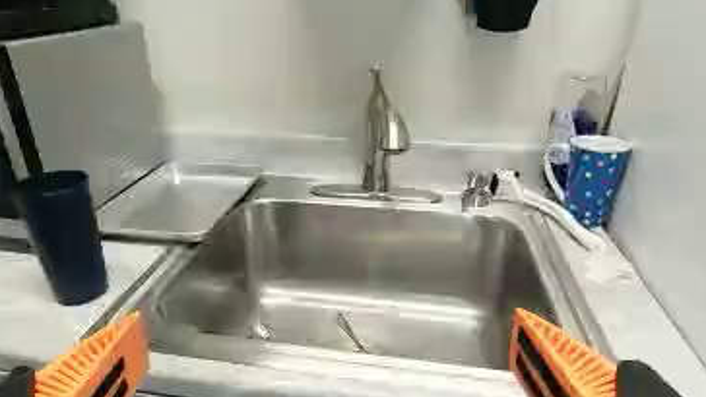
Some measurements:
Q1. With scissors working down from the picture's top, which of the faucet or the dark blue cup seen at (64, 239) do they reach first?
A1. The faucet

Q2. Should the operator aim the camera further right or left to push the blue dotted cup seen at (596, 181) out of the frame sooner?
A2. Left

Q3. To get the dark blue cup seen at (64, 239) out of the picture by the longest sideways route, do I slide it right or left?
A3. Right

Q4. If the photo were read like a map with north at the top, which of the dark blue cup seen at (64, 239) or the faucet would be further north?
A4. The faucet

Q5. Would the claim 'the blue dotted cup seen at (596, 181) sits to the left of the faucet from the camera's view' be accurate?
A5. No

